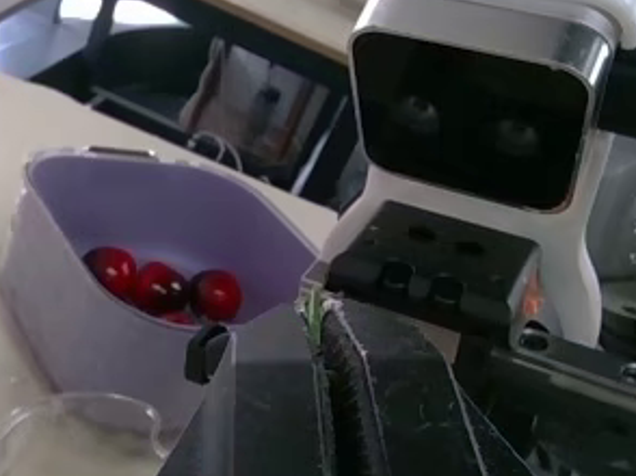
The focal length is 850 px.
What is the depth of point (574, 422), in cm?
15.3
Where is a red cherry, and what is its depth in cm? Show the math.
Position in the image: (113, 265)
Opposite edges: (95, 249), (133, 288)
Size in pixels = √((133 − 95)² + (288 − 249)²) = 54 px
True size ≈ 2.9 cm
Distance from the camera = focal length × true size ÷ size in pixels = 850 × 2.9 ÷ 54 = 45.6 cm
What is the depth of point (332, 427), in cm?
6.8
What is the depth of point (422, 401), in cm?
7.1
